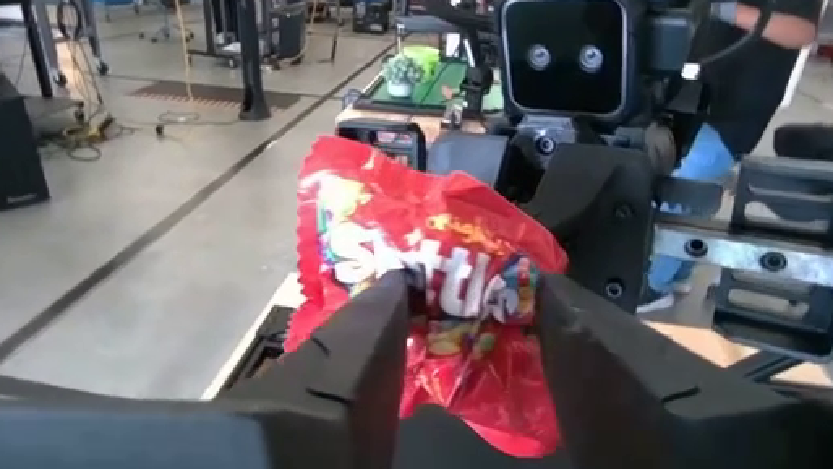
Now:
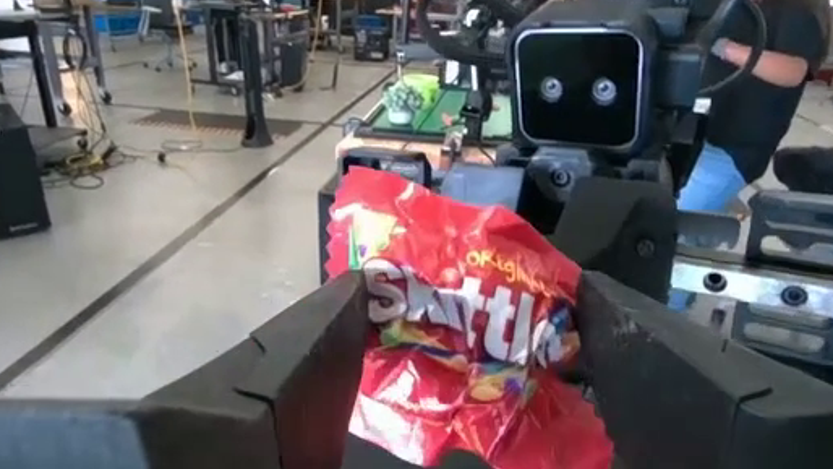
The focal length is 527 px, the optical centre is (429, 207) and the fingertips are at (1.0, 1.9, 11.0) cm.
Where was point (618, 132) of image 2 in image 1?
[605, 99]
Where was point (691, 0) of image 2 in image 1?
out of view
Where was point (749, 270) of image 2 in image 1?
[731, 236]
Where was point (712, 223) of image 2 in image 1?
[697, 190]
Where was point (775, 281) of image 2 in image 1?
[755, 247]
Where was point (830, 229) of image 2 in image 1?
[814, 195]
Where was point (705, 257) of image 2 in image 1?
[690, 224]
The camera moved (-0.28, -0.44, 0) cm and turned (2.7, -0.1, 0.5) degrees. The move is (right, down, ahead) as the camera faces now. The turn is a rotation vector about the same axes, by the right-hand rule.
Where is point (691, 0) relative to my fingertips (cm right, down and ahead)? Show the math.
In image 1: out of view, so can't triangulate
Estimated depth ~ 21.7 cm
Right of the camera = (x - centre x) * depth / focal length = (691 - 429) * 21.7 / 527 = 10.8 cm
Down from the camera = (y - centre y) * depth / focal length = (0 - 207) * 21.7 / 527 = -8.5 cm
Offset = (right, down, depth) - fingertips = (10.8, -8.5, 21.7) - (1.0, 1.9, 11.0) = (9.8, -10.4, 10.7) cm
Would closing now pinch that exact spot? no
